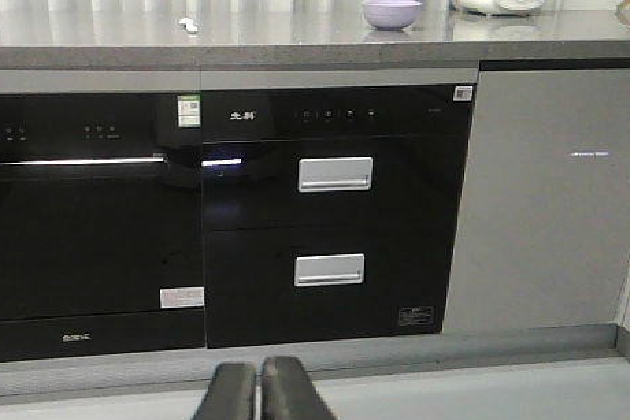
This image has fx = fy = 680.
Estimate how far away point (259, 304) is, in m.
1.61
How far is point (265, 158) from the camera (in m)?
1.46
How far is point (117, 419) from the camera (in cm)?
158.7
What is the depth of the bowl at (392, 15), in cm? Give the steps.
True size ≈ 12.2 cm
Opposite edges: (363, 15), (417, 15)
Size in the image = 417 - 363 = 54 px
Distance from the camera = focal length · true size / size in the image = 680 · 12.2 / 54 = 153.6 cm
